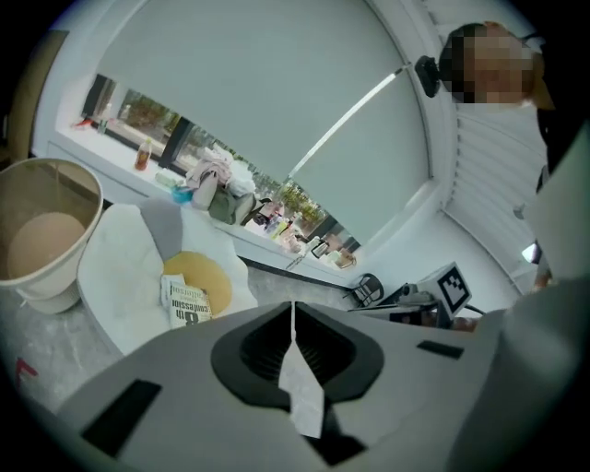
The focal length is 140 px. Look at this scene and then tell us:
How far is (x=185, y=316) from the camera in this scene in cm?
39.1

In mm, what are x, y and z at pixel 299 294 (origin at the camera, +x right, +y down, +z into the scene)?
(56, 689, 1542)

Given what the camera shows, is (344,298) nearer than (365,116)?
No

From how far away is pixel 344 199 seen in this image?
1385mm

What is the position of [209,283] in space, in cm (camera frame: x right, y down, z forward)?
(-44.5, 25.5, 64.7)

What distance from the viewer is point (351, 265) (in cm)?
209.3

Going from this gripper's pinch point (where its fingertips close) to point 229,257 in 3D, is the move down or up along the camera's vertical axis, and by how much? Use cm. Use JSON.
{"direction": "down", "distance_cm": 9.3}

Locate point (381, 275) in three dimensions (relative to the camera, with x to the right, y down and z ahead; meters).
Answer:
(1.714, 0.791, 2.440)

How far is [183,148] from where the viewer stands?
2.594ft

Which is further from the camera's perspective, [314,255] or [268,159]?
[314,255]

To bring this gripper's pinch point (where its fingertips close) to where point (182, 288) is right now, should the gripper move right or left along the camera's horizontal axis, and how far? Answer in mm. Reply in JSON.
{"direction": "left", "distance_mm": 489}

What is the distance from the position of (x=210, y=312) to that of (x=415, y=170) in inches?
99.14

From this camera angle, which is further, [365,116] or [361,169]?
[361,169]

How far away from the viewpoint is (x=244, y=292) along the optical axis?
0.788 meters

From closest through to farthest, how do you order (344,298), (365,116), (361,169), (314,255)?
(365,116)
(361,169)
(314,255)
(344,298)

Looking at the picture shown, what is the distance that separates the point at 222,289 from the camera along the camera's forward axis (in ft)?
2.230

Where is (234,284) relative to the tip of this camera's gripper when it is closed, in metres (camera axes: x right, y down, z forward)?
(-0.368, 0.244, 0.669)

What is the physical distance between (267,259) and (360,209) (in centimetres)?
120.6

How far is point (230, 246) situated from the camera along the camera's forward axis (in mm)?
896

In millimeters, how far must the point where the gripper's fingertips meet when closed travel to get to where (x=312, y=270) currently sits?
1667

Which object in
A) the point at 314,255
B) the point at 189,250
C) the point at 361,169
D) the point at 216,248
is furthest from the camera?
the point at 314,255

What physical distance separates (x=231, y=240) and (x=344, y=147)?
3.809ft

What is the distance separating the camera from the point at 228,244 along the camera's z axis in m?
0.876

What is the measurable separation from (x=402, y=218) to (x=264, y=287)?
2.167 meters

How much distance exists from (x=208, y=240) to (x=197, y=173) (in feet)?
1.348

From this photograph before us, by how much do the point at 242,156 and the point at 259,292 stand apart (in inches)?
43.04

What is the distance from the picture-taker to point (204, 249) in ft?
2.463
